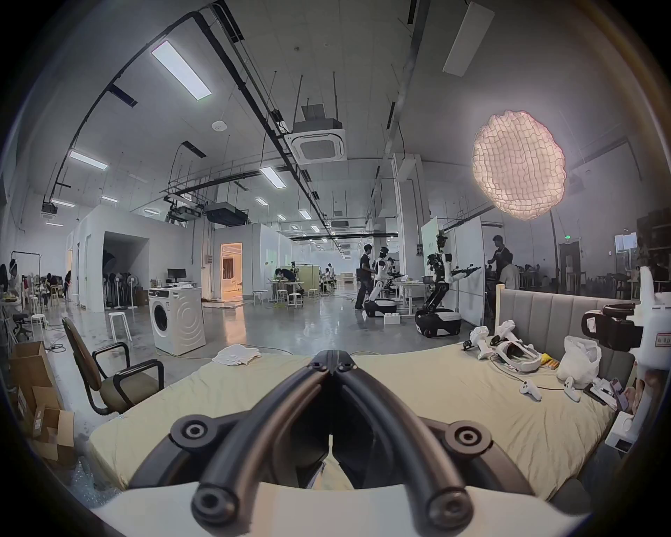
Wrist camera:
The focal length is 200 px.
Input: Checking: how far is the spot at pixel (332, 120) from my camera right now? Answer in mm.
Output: 2715
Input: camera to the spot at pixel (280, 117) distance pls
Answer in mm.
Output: 4152
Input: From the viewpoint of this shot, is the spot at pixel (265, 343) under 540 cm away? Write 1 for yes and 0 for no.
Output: 1
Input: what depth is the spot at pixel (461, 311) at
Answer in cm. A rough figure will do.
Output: 319
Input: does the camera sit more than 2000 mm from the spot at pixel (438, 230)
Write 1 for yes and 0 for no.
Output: 1
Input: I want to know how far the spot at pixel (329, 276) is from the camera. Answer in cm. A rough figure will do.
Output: 738
